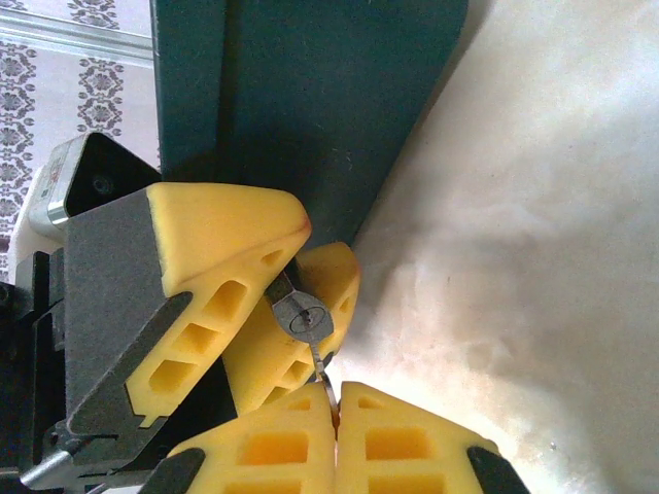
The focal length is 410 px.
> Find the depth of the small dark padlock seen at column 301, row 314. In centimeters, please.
Maybe 11.1 cm.
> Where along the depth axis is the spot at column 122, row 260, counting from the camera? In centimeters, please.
Its depth is about 9.2 cm.
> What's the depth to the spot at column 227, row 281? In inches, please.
It's about 3.8 in away.
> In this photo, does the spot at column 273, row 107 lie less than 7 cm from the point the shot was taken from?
No
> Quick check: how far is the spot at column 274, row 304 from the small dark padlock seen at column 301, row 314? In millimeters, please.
Looks like 9 mm.
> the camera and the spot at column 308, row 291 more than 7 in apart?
No
